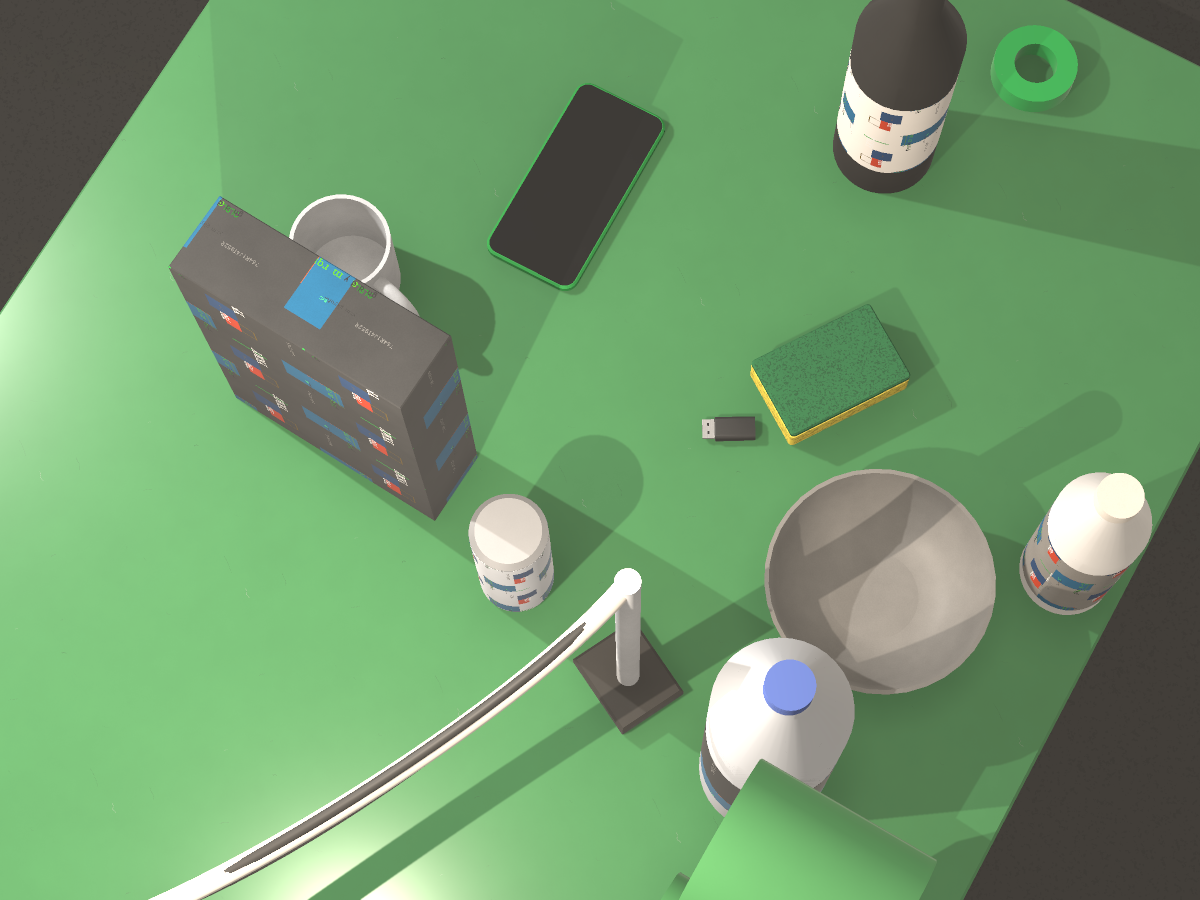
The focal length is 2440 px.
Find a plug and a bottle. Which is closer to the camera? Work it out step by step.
Plug: at (729, 428), depth ≈ 176.3 cm
Bottle: at (1086, 542), depth ≈ 158.1 cm
Comparison: 158.1 < 176.3
Closer to the camera: bottle
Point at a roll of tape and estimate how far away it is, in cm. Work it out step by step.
Pixel: (1041, 47)
Endpoints: (1016, 108), (1050, 28)
Size in pixels = √((1050 − 1016)² + (108 − 28)²) = 87 px
True size ≈ 6.8 cm
Distance from the camera = focal length × true size / size in pixels = 2440 × 6.8 / 87 = 190.7 cm
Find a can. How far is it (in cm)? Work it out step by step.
Pixel: (512, 552)
Endpoints: (474, 559), (550, 546)
Size in pixels = √((550 − 474)² + (559 − 546)²) = 77 px
True size ≈ 5.1 cm
Distance from the camera = focal length × true size / size in pixels = 2440 × 5.1 / 77 = 161.6 cm
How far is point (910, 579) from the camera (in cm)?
173.5
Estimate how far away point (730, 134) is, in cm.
183.6
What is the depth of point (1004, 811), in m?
1.693
